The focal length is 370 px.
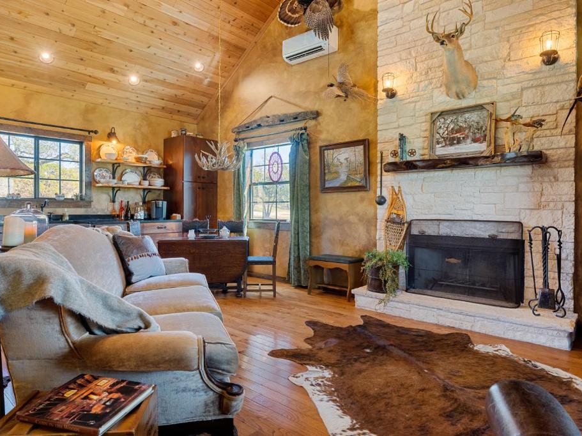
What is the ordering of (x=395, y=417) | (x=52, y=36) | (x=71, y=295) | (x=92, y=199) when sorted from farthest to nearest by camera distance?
(x=92, y=199) → (x=52, y=36) → (x=395, y=417) → (x=71, y=295)

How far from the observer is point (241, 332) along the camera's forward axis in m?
3.14

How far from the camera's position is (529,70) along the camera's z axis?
327 cm

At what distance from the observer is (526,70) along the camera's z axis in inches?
130

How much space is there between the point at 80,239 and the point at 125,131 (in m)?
4.30

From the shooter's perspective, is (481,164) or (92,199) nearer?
(481,164)

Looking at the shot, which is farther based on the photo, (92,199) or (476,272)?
(92,199)

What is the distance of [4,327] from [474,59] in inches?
162

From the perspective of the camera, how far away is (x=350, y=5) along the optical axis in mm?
4656

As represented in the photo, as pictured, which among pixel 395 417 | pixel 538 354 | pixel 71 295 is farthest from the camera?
pixel 538 354

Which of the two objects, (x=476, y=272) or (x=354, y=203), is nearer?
(x=476, y=272)

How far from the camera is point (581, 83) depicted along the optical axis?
9.05 feet

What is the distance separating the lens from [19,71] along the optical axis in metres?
4.62

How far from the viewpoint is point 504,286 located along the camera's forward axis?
3416mm

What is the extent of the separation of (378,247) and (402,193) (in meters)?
0.67

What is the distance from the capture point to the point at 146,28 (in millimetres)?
4807

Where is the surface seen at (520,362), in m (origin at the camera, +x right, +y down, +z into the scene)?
(1.59, 1.00, 2.53)

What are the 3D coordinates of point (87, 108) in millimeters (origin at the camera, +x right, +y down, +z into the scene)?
(-3009, -1622, 5401)

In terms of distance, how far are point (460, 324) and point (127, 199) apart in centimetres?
502

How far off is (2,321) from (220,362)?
0.75 meters

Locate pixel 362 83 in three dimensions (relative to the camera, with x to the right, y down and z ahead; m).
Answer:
(0.89, -1.67, 4.55)

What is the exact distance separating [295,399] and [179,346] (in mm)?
1052

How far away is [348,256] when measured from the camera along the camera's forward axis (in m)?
4.60
